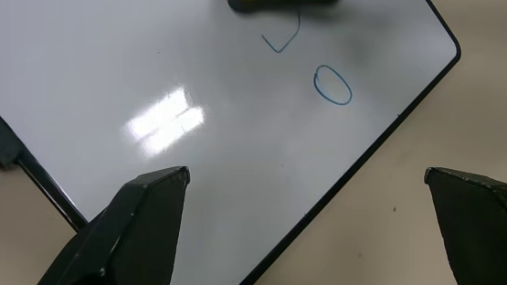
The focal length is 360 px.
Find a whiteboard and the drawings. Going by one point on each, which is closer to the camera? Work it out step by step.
Whiteboard: at (125, 36), depth: about 16.2 cm
Drawings: at (333, 85), depth: about 21.4 cm
Depths: 16.2 < 21.4
Answer: whiteboard
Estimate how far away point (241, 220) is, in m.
0.167
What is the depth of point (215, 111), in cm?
17.4
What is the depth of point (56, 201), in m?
0.135
